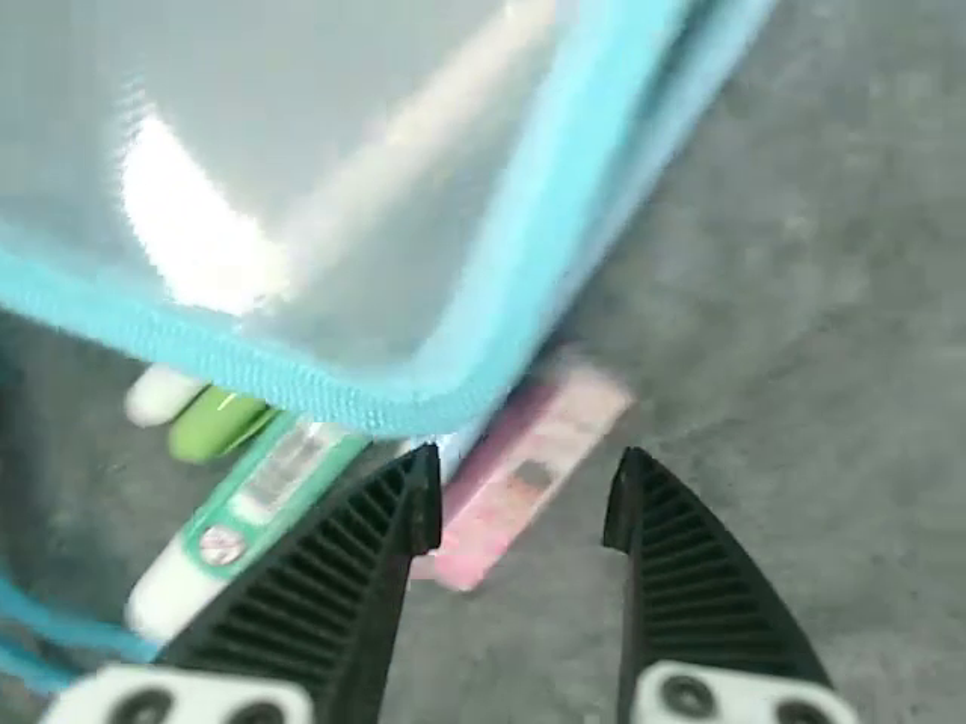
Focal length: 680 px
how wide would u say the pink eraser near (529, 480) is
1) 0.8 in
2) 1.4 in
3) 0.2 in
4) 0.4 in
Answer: 1
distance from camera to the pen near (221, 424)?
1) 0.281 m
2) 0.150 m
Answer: 2
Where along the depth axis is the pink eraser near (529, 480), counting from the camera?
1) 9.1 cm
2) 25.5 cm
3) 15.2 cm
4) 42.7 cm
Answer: 3
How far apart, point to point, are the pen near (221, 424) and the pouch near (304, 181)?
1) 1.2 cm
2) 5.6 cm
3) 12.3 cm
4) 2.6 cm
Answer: 2
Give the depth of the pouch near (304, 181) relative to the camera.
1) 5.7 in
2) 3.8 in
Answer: 1
